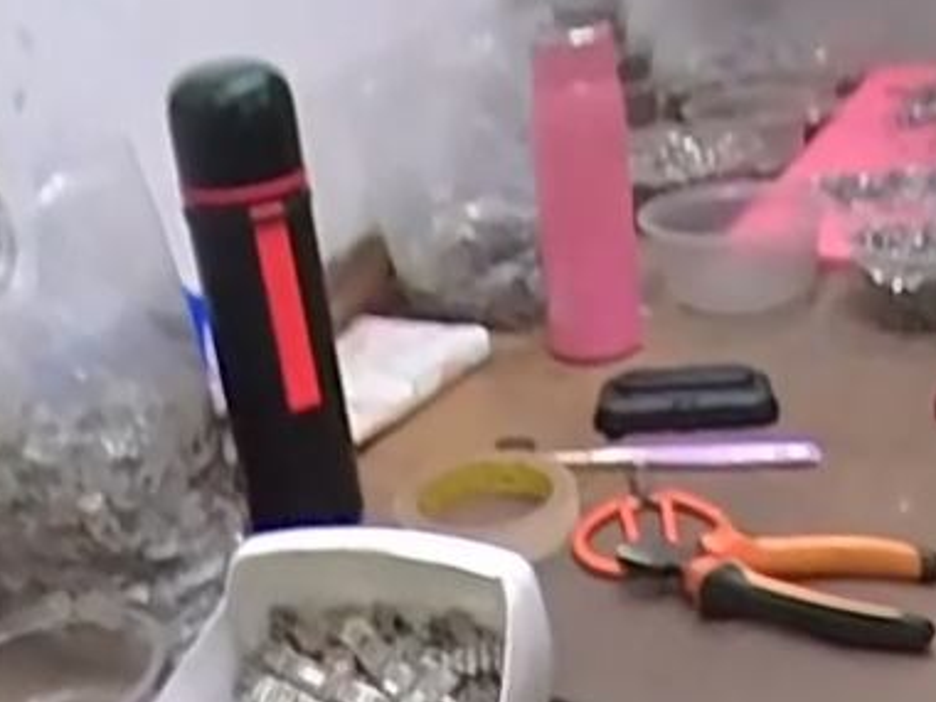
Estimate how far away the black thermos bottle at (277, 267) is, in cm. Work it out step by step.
Opposite edges: (221, 59), (304, 526)
Physical span ≈ 24.9 cm
Apparent span = sqrt((304 - 221)^2 + (526 - 59)^2) = 474 px
Focal length ≈ 1480 px
Depth = focal length * physical span / apparent span = 1480 * 24.9 / 474 = 77.7 cm
